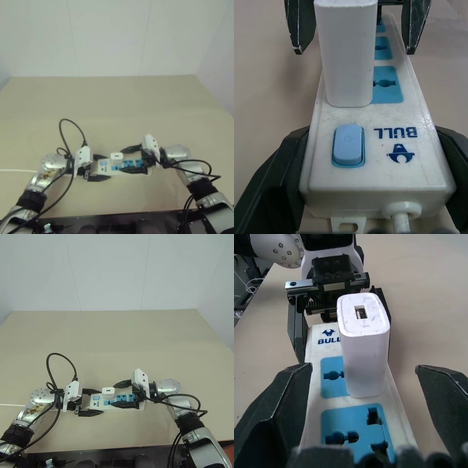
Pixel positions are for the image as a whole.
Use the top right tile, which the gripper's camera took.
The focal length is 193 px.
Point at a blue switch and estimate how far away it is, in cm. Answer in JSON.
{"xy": [348, 145], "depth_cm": 7.5}
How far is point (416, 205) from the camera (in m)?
0.069
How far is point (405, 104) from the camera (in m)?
0.092
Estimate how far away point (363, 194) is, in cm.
6.7
